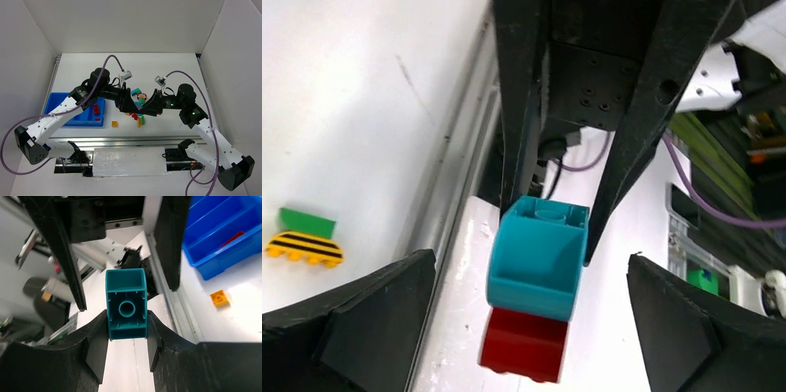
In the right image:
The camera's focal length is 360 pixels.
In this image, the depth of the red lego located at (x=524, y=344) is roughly 13.5 cm.
